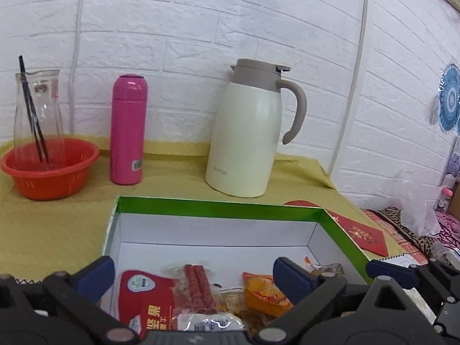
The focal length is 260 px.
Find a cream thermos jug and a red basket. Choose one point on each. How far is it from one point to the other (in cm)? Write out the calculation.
Cream thermos jug: pixel (248, 121), depth ≈ 44.2 cm
Red basket: pixel (39, 185), depth ≈ 34.8 cm
Gap in the image plane ≈ 35.5 cm
Depth gap = 44.2 - 34.8 = 9.4 cm
Distance = √(gap in the image plane² + depth gap²) = √(35.5² + 9.4²) = 36.7 cm
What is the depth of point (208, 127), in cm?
54.9
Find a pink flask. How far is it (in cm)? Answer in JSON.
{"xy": [130, 88], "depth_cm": 39.9}
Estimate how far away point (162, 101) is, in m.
0.503
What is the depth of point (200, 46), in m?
0.462
